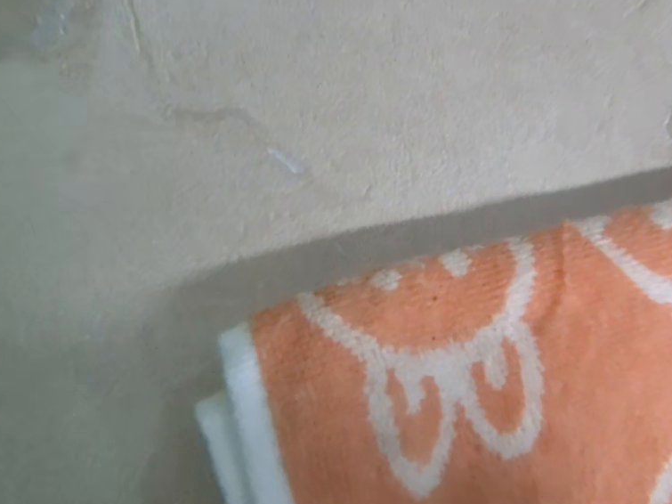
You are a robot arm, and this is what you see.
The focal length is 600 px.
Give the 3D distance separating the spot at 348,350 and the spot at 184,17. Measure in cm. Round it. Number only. 8
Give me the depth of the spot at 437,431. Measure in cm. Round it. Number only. 12
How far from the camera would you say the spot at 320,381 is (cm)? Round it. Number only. 11
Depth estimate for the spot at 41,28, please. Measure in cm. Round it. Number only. 14
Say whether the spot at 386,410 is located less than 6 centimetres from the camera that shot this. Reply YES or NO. NO
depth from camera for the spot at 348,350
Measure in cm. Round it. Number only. 11
